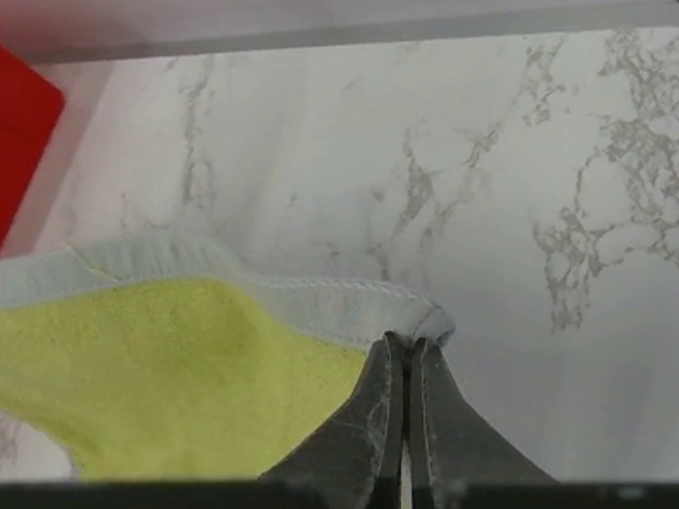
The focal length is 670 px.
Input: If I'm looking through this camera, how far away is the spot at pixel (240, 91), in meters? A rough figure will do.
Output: I'd estimate 0.40 m.
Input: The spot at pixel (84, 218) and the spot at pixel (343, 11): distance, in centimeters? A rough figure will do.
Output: That's roughly 20 cm.
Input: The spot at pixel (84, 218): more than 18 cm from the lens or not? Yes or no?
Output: yes
